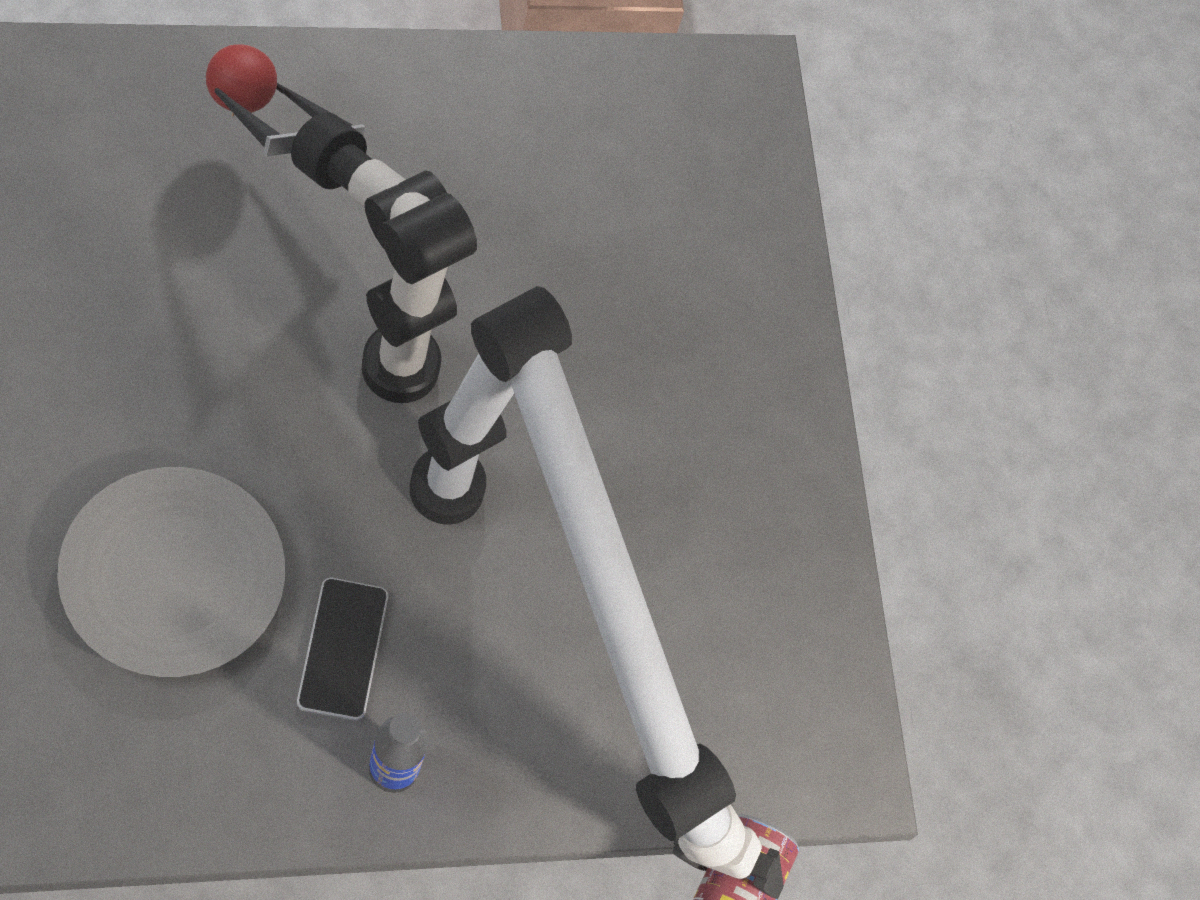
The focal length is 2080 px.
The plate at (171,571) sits 2.15 meters from the camera.
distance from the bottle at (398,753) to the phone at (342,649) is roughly 0.19 meters
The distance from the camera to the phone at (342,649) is 2.14 meters.
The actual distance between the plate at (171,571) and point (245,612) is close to 0.09 meters.
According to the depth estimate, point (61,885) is 2.02 meters from the camera.
